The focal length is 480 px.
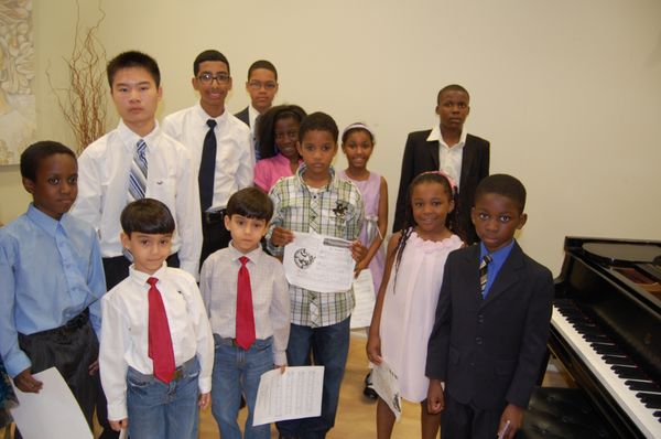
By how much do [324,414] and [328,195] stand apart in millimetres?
1078

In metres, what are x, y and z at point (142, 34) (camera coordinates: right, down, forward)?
(-1.66, -1.63, 4.21)

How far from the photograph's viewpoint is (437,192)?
1975 millimetres

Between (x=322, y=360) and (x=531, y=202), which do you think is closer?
(x=322, y=360)

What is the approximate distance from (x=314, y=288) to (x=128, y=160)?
0.99 meters

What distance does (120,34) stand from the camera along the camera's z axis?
14.0ft

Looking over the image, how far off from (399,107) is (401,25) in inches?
24.4

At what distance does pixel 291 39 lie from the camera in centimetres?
391

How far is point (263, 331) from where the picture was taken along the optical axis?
1990 millimetres

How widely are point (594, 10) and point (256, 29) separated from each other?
2.57 m

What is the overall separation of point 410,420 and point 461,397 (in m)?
1.23

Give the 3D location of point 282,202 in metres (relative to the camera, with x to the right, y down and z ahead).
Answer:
(-0.22, -0.08, 2.19)

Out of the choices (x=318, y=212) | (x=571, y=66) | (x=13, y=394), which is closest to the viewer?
(x=13, y=394)

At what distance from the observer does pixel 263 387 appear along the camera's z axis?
6.64 ft

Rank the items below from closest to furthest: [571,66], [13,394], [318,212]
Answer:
[13,394] < [318,212] < [571,66]

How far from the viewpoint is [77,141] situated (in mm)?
4184

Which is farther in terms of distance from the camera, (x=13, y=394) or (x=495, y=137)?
(x=495, y=137)

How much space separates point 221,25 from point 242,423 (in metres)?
3.12

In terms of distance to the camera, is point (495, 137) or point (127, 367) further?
point (495, 137)

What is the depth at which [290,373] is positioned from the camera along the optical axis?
211cm

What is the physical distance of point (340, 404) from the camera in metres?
3.05

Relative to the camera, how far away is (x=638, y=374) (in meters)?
1.75

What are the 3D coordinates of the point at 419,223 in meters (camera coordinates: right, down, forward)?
(0.38, 0.02, 2.05)
